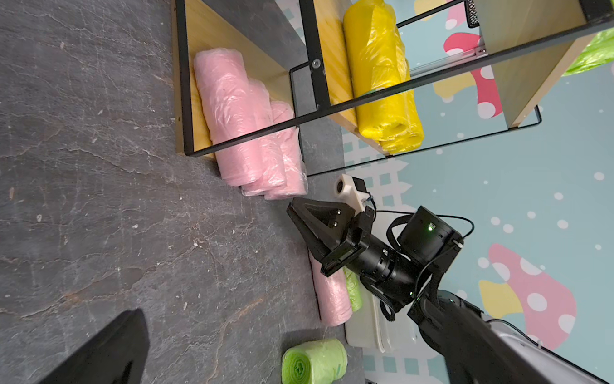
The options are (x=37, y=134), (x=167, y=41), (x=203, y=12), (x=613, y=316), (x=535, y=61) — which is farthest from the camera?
(x=613, y=316)

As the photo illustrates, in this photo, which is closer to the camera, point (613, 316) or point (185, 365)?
point (185, 365)

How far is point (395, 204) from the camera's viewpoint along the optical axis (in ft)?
2.790

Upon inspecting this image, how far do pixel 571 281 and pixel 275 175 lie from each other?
2.164 feet

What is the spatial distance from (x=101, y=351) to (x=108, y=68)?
0.831 feet

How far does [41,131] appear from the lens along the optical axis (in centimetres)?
20.1

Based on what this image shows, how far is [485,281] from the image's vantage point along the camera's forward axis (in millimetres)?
722

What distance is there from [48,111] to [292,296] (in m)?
0.381

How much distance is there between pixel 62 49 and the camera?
219 millimetres

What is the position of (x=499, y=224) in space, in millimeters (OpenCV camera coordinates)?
(437, 64, 734)

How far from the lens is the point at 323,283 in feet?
1.767

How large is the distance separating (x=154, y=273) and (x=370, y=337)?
0.481 metres

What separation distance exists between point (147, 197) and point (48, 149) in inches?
3.33

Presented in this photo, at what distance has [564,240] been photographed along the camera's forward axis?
67.7cm

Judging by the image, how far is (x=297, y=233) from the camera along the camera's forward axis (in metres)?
0.533

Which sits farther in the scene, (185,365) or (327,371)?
(327,371)

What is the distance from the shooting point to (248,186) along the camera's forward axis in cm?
37.8

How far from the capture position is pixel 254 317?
393 millimetres

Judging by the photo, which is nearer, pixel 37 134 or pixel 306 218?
pixel 37 134

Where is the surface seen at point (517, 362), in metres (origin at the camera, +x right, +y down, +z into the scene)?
(0.046, 0.035, 0.075)

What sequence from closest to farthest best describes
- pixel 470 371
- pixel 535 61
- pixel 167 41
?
pixel 470 371 → pixel 535 61 → pixel 167 41

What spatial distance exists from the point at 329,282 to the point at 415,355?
0.365m

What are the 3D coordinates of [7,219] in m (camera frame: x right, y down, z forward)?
(-0.187, 0.016, 0.181)
